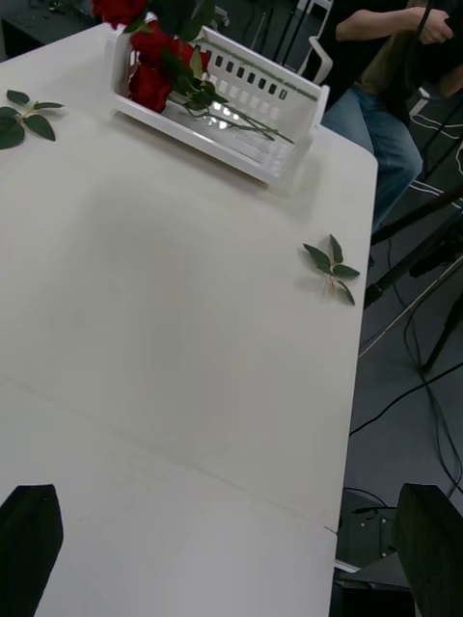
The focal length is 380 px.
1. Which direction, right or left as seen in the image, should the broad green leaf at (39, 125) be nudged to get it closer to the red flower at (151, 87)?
Right
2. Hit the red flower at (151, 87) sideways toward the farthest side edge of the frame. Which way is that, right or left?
Right
